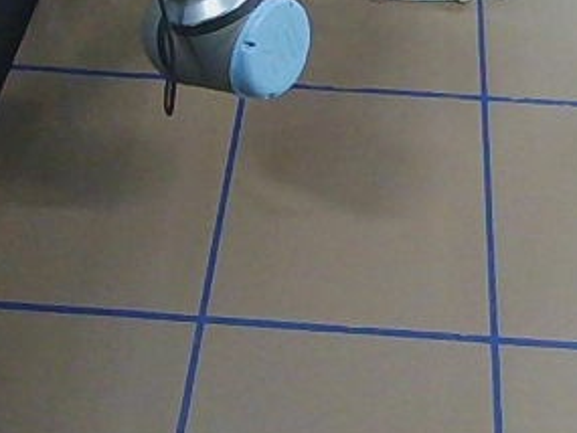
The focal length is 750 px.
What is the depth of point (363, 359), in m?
0.989
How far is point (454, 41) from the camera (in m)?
1.307
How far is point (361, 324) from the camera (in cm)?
101.4
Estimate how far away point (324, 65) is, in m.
1.269
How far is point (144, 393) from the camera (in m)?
0.963
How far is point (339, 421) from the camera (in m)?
0.948
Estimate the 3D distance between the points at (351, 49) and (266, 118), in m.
0.201
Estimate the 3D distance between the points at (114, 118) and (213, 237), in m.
0.281
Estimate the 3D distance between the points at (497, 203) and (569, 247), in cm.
12.1
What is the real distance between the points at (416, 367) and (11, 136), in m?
0.720
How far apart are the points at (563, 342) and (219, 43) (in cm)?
61.1
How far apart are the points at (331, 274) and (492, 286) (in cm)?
22.8
